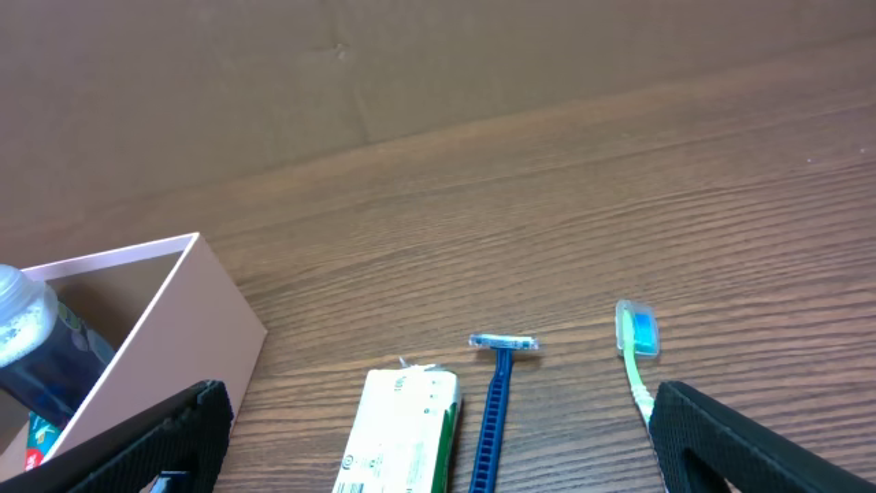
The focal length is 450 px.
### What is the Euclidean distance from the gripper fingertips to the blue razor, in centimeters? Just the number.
19.7

